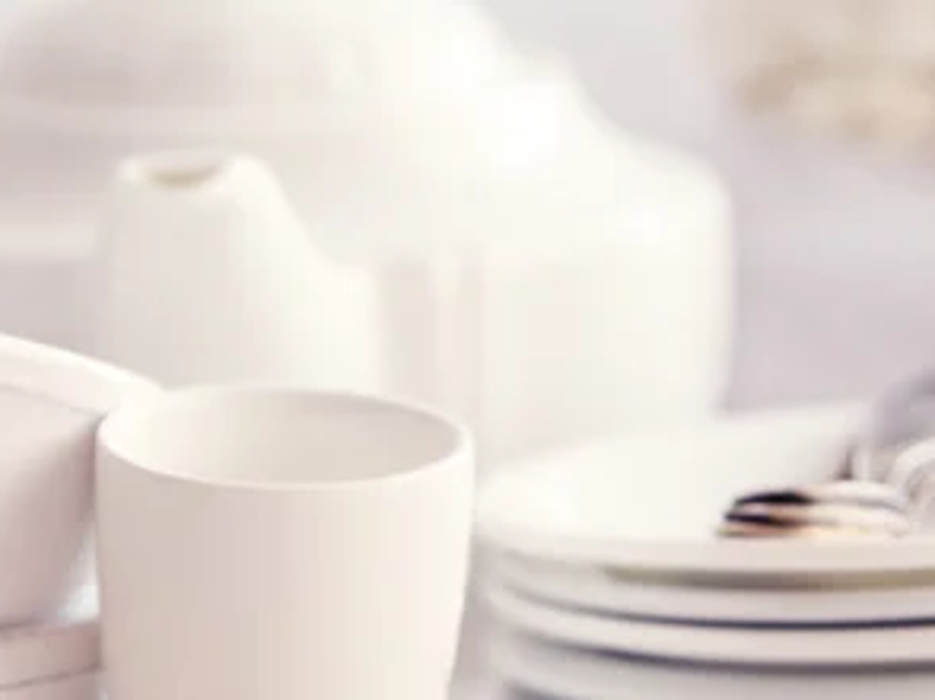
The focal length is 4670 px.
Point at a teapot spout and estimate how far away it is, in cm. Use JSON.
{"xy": [227, 281], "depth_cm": 92.6}
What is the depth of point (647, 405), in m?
1.038
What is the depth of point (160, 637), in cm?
82.0
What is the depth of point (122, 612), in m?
0.823
